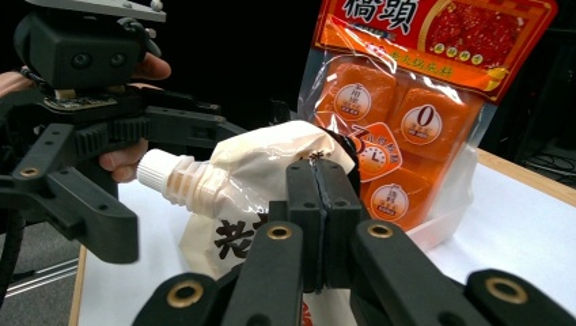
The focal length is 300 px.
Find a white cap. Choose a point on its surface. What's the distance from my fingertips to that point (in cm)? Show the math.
Where the fingertips would meet: at (310, 180), depth ≈ 11.2 cm
White cap: at (159, 162), depth ≈ 11.5 cm
Forward = object depth − fingertip depth = 11.5 − 11.2 = 0.3 cm
Right of the fingertips ≈ -5.9 cm
Down from the fingertips ≈ -0.7 cm
Straight-line distance = √(forward² + right² + down²) = √(0.3² + (-5.9)² + (-0.7)²) = 5.9 cm
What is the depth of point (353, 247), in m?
0.072
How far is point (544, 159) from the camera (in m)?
1.628
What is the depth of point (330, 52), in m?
0.289
